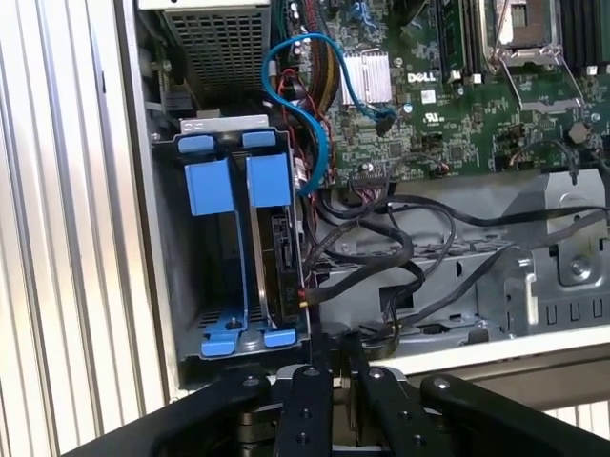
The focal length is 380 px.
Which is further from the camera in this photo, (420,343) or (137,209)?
(137,209)

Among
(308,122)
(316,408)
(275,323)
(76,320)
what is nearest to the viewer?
(316,408)

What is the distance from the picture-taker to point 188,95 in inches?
8.10

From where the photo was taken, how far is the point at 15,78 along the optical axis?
0.313 meters

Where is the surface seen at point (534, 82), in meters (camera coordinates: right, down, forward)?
(0.219, -0.145, 0.356)

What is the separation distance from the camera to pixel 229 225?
33.3 centimetres

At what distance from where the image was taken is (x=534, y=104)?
32.1 cm

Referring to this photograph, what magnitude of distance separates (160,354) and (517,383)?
188mm

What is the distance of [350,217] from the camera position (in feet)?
1.108

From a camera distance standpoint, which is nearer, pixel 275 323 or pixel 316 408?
pixel 316 408

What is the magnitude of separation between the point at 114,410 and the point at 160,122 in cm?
27.4

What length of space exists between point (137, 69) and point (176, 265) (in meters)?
0.107

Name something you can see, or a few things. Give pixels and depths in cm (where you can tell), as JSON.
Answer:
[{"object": "blue wire", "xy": [322, 151]}, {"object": "disk", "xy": [283, 255], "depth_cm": 20.2}]

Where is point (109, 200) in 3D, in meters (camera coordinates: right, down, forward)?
(-0.170, -0.029, 0.326)

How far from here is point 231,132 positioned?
193 mm

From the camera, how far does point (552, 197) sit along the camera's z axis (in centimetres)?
27.7

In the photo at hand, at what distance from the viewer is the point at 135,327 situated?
0.333m

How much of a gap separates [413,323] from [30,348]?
32.0 cm
